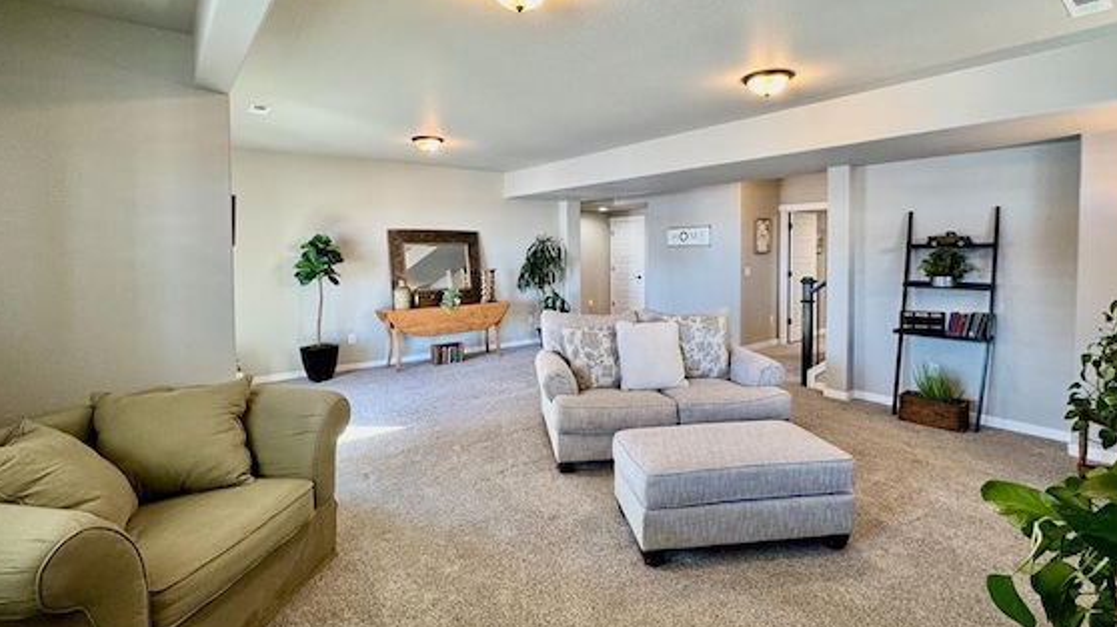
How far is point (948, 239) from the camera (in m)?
4.031
